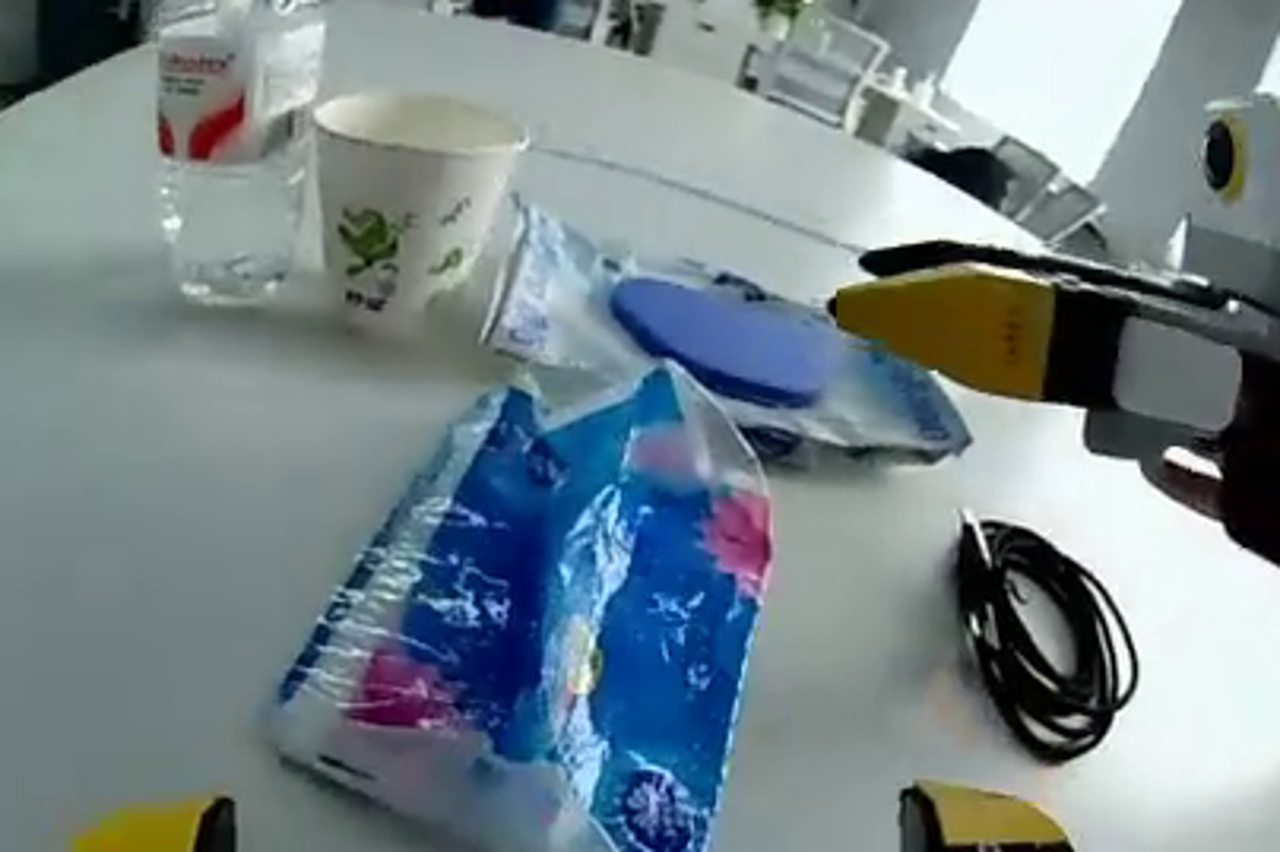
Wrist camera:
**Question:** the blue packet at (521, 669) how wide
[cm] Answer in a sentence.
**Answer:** To grasp the blue packet at (521, 669), the gripper must open about 10.6 cm.

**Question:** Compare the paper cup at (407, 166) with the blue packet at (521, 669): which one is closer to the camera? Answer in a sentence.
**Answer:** Of the paper cup at (407, 166) and the blue packet at (521, 669), the camera is closer to the blue packet.

